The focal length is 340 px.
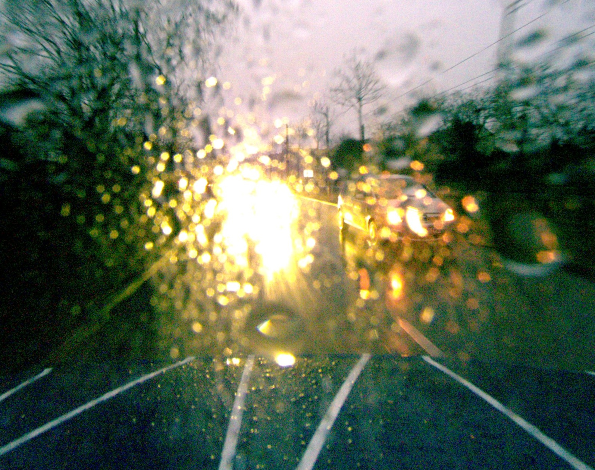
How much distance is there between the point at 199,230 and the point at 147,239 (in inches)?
126

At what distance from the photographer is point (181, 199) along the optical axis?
18693 mm

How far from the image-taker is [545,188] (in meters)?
30.5

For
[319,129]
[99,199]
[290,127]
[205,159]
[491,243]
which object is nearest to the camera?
[491,243]

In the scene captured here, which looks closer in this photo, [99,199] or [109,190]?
[99,199]

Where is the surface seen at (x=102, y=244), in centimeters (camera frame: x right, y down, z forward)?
(-406, 22, 664)

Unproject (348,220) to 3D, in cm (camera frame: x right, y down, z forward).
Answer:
(124, -39, 896)

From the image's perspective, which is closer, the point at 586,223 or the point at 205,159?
the point at 586,223

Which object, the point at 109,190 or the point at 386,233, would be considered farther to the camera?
the point at 109,190

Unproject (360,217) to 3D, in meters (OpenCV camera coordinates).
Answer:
(1.47, -0.45, 8.48)

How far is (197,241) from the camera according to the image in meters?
9.55

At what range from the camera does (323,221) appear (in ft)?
43.8

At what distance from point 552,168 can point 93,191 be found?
37.5m

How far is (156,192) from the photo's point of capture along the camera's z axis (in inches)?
611

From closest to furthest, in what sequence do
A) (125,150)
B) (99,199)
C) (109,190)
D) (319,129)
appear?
(99,199) → (109,190) → (125,150) → (319,129)

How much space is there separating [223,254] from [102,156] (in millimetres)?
8819

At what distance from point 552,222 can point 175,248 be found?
435 inches

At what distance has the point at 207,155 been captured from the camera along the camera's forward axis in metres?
38.9

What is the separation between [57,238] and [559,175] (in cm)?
3740

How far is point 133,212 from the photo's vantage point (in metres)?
10.5

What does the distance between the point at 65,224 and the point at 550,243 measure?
10242mm

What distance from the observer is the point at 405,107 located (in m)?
29.6

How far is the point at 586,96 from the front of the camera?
35256 millimetres
